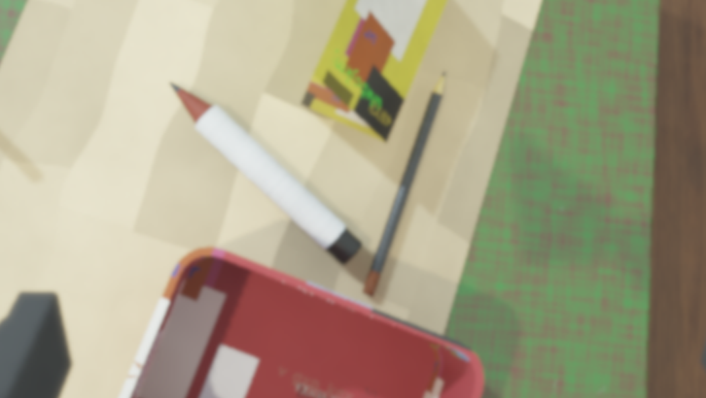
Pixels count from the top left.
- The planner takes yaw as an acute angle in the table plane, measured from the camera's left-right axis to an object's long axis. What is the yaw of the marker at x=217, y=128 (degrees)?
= 42
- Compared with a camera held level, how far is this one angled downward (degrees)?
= 80
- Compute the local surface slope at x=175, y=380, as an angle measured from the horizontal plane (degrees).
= 0
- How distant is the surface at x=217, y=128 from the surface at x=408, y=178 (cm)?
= 11.2
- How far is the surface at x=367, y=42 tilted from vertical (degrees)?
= 37
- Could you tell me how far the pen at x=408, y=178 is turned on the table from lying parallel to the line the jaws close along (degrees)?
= 70
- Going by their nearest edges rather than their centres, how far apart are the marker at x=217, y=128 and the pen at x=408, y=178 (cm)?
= 1.0
